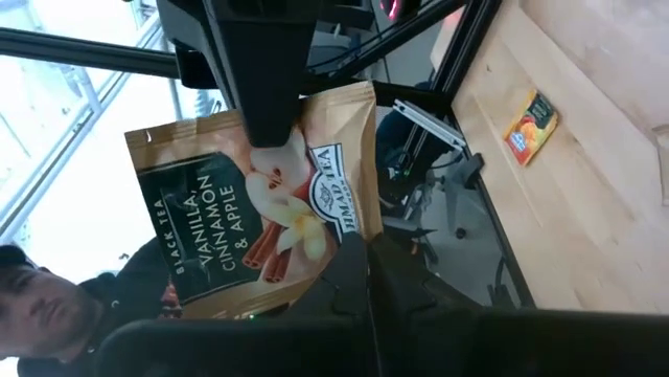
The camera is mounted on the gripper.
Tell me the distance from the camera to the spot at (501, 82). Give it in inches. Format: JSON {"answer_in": 19.2}
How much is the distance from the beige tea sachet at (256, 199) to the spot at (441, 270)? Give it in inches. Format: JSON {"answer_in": 93.0}
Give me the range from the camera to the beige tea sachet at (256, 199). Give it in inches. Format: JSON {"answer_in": 4.2}
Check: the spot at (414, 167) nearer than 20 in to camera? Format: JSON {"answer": false}
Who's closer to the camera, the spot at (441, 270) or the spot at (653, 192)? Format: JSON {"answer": "spot at (653, 192)"}
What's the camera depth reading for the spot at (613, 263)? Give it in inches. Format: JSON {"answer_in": 11.8}
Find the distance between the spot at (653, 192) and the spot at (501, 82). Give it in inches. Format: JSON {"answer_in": 10.6}
